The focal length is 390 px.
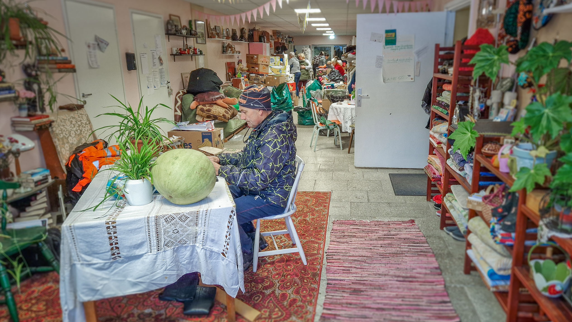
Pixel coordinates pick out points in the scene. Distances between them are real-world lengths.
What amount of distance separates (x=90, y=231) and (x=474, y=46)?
104 inches

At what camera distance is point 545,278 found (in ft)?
5.72

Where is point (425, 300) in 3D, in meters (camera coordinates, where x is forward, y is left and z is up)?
(2.30, -0.83, -0.83)

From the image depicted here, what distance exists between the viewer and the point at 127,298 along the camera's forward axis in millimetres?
2334

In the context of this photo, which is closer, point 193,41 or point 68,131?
point 68,131

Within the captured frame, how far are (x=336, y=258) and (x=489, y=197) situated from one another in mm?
1107

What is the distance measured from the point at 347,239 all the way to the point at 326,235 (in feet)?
0.63

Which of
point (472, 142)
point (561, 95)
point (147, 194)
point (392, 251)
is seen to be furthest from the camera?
point (392, 251)

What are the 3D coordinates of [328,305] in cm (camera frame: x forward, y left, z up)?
(230, -25, -85)

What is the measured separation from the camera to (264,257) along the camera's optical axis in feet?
9.40

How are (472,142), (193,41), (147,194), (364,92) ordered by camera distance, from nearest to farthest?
(147,194)
(472,142)
(364,92)
(193,41)

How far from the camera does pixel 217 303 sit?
234 cm

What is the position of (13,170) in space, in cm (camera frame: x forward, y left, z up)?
(170, 119, -4)

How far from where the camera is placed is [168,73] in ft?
16.7

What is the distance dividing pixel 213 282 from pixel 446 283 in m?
1.46

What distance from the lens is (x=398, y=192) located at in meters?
4.07

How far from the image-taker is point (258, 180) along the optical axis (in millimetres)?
2363

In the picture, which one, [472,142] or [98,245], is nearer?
[98,245]

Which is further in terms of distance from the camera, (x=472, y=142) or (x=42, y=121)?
(x=472, y=142)

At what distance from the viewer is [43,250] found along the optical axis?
180 cm

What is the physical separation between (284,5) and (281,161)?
3.24m

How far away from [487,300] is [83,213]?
2.23m

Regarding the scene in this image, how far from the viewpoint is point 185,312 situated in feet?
7.29
